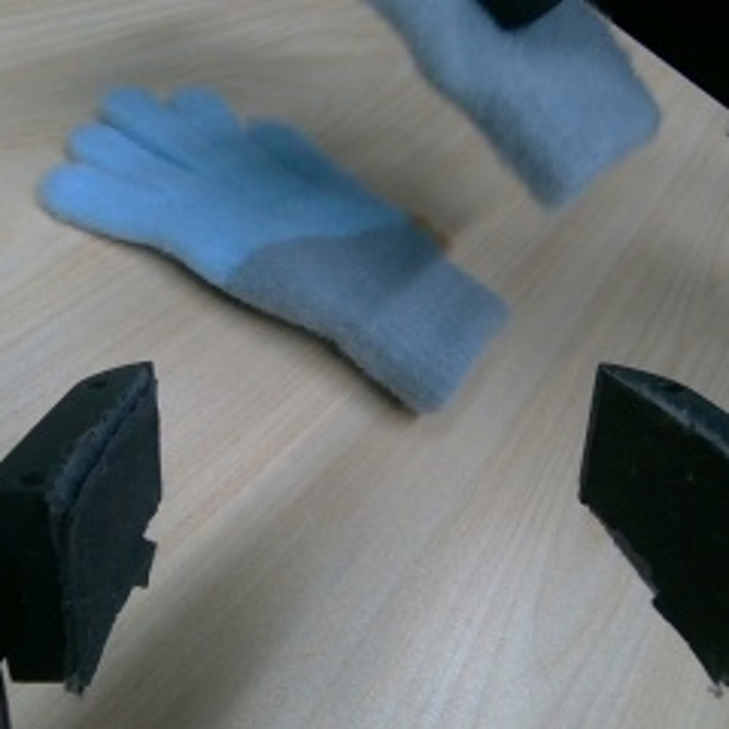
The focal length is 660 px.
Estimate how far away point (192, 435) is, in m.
0.156
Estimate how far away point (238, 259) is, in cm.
17.6
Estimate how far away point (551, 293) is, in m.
0.237
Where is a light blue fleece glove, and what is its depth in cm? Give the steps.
Location: (211, 189)
Opposite edges: (87, 125), (488, 342)
Size in pixels = sqrt((488 - 87)^2 + (342 - 125)^2) = 456 px
Actual size ≈ 13.3 cm
Depth = focal length * actual size / size in pixels = 660 * 13.3 / 456 = 19.2 cm
